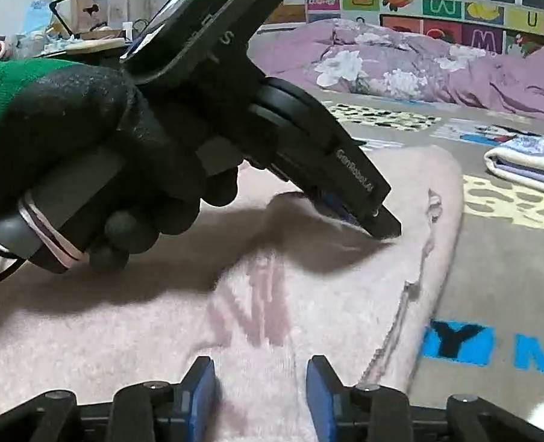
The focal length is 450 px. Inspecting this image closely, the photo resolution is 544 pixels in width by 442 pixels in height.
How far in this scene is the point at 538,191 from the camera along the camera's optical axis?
0.43 metres

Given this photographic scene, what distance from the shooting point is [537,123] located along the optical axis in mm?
1102

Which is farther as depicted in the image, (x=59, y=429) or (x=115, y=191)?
(x=115, y=191)

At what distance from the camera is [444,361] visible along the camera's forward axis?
17.5 cm

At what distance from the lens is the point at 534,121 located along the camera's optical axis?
110.6 cm

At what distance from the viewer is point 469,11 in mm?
1511

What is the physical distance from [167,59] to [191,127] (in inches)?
1.25

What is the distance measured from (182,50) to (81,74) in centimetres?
4.3

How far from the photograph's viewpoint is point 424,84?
4.444 ft

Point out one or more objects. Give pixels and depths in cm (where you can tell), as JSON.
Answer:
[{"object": "crumpled purple quilt", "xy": [476, 74], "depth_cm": 131.1}, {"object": "pale pink sweater", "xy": [145, 315]}]

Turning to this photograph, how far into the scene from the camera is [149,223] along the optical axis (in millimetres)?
193

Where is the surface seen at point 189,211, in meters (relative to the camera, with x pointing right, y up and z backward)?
(-0.037, 0.004, -0.200)

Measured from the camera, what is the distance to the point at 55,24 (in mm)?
1652

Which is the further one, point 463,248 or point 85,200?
point 463,248

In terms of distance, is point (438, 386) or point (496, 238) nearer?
point (438, 386)

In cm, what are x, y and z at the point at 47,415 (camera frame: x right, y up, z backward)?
(-4.2, -3.6, -7.1)

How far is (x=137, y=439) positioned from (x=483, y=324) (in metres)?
0.18

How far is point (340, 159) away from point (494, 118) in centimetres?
107.8
